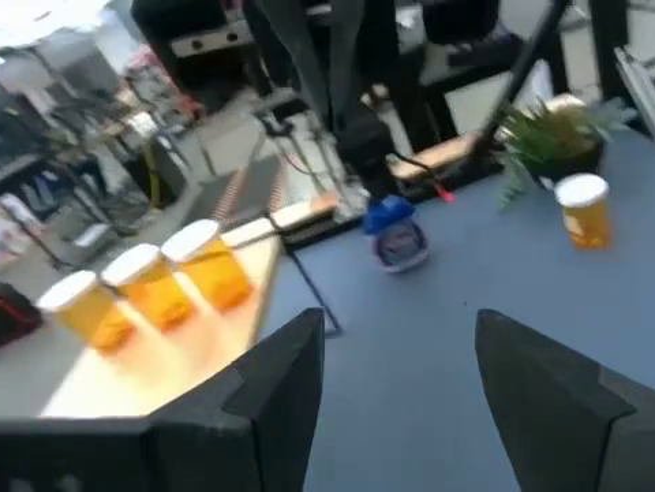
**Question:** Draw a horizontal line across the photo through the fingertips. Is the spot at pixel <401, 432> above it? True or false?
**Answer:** false

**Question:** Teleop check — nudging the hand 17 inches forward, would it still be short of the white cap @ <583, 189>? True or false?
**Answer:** false

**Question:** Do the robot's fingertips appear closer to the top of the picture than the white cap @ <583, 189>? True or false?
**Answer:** false

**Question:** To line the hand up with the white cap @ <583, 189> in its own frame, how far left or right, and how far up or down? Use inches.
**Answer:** right: 8.3, down: 1.5

